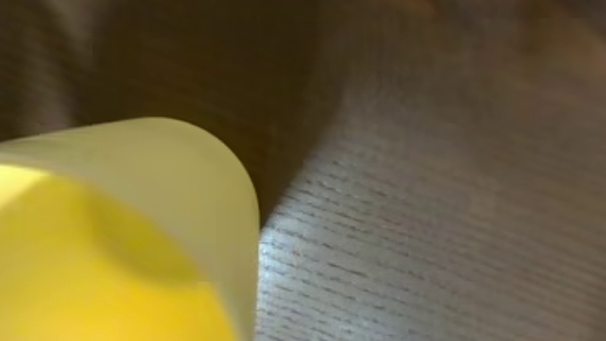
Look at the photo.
Tell me how far into the scene the surface at 484,323 sits, measured from the camera.
A: 170 millimetres
B: 301 millimetres

A

Looking at this photo, is the yellow cup located at 25,326 or the surface at 279,269 farther from where the picture was taken?
A: the surface at 279,269
B: the yellow cup located at 25,326

A

Could you work out the distance between the yellow cup located at 25,326 and the surface at 279,269?
A: 43 millimetres
B: 127 millimetres
C: 25 millimetres
D: 74 millimetres

D

The surface at 303,117 is less than 70 millimetres from camera, true?
A: Yes
B: No

B

How far off is the surface at 588,340 from whoever took this picture?
A: 81 millimetres
B: 169 millimetres
C: 56 millimetres
D: 117 millimetres

B

How far away from the viewer does the surface at 86,224 sit?
A: 220 millimetres
B: 156 millimetres
C: 111 millimetres

B

